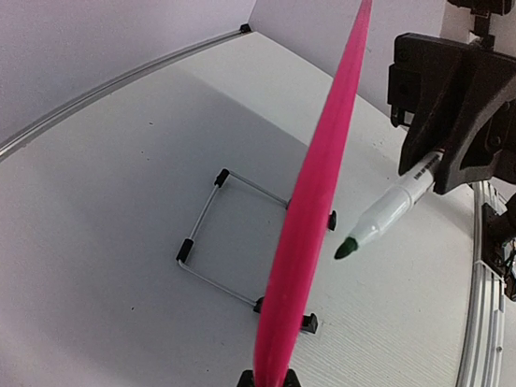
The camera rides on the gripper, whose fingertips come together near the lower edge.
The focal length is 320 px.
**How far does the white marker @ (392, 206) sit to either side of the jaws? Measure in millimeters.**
34mm to the right

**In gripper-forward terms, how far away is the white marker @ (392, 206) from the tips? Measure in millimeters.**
about 17mm

